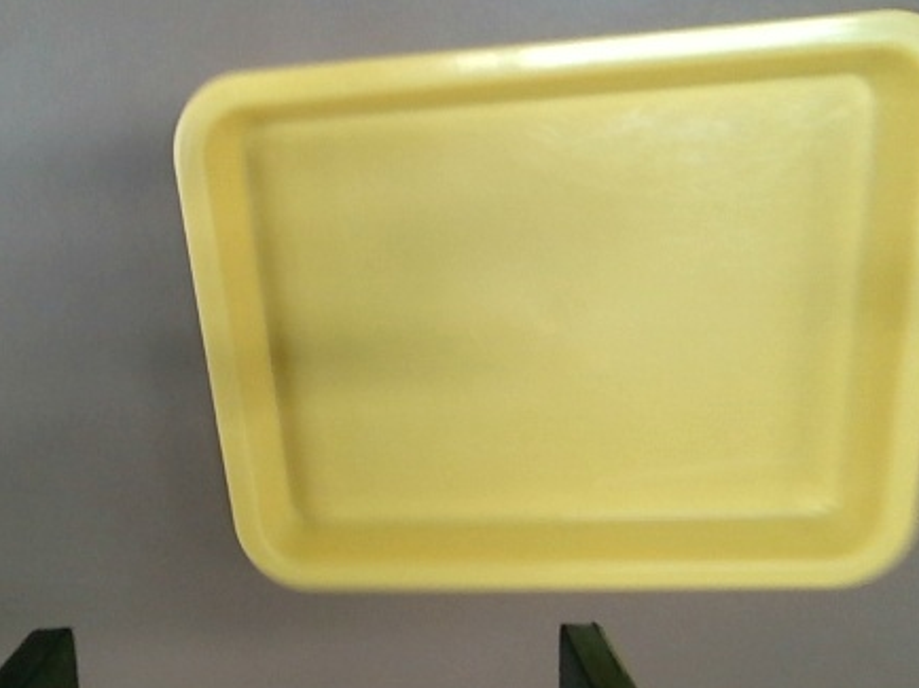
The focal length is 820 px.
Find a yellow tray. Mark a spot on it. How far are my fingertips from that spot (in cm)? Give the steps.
Where the fingertips would meet: pixel (319, 640), depth ≈ 16.4 cm
Yellow tray: pixel (223, 318), depth ≈ 39.8 cm
Forward = object depth − fingertip depth = 39.8 − 16.4 = 23.4 cm
Right of the fingertips ≈ -6.2 cm
Down from the fingertips ≈ -7.1 cm
Straight-line distance = √(forward² + right² + down²) = √(23.4² + (-6.2)² + (-7.1)²) = 25.2 cm
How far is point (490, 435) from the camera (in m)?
0.427
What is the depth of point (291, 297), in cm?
41.8
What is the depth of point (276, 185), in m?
0.401
